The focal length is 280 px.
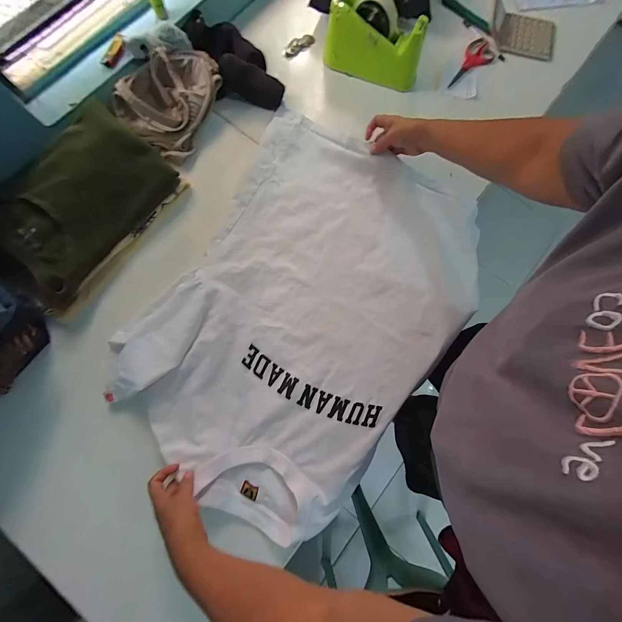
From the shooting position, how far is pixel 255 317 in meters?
0.507

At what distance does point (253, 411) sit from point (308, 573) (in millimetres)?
930

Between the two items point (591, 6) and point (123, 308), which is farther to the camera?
point (591, 6)

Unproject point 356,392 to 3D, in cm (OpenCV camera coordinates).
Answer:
(8.0, 14.4, 48.6)

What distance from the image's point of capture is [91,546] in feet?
1.429

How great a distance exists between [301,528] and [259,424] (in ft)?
0.549

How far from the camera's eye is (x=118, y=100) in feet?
1.706

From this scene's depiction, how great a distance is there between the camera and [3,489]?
1.424 feet

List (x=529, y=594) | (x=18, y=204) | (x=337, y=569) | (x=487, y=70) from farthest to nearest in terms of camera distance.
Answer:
(x=337, y=569) → (x=487, y=70) → (x=18, y=204) → (x=529, y=594)

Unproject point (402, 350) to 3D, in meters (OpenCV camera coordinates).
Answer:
(0.167, 0.071, 0.499)

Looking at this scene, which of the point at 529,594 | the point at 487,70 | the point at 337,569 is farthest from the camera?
the point at 337,569

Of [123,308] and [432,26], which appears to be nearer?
[123,308]

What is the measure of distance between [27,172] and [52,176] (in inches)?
1.75

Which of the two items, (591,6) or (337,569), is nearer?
(591,6)

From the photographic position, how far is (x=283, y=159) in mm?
559

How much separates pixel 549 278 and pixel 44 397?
744 mm

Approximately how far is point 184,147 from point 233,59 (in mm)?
195

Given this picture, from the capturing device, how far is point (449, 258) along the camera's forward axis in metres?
0.527

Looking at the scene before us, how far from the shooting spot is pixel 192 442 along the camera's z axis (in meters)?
0.449

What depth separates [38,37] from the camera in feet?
1.667

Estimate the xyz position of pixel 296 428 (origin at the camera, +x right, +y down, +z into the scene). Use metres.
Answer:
(-0.026, 0.203, 0.477)

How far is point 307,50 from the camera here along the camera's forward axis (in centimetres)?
62.1

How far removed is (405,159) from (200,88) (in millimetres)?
426
